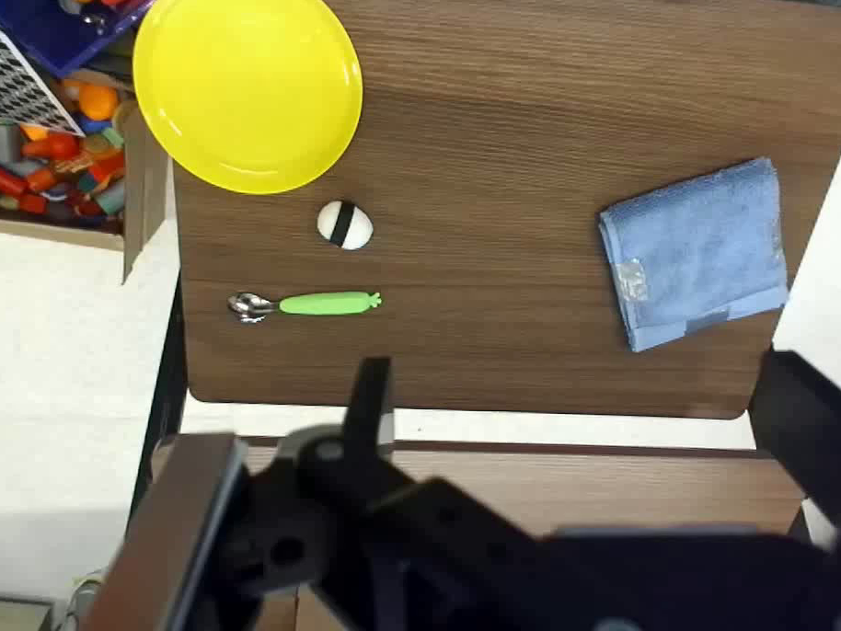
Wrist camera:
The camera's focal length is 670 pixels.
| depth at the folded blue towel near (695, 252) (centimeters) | 66 |
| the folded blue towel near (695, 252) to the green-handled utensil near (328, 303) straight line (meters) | 0.36 |
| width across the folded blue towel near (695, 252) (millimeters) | 171 |
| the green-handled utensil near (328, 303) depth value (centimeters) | 66 |
